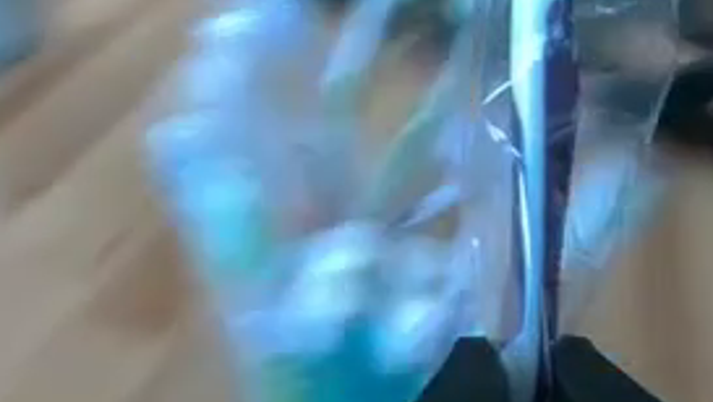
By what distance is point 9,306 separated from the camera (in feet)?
1.236

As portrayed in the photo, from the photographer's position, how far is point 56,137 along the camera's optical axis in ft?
1.531

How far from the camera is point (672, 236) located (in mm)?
546

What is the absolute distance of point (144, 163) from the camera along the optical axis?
1.538 ft

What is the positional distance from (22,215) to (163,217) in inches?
2.56

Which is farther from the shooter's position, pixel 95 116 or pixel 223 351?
pixel 95 116

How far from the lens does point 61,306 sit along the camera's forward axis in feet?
1.258

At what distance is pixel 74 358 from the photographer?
365mm

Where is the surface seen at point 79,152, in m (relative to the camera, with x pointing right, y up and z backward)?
(-0.144, 0.025, -0.463)

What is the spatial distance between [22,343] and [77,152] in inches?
5.10

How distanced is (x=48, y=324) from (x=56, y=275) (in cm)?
2.9

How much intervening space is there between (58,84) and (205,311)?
182mm

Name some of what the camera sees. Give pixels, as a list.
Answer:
- wrapped toothbrush (539,56)

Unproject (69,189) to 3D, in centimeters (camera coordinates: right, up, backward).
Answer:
(-14.3, 0.5, -44.0)

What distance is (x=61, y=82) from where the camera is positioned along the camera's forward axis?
0.503m

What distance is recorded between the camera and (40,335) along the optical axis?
14.56 inches
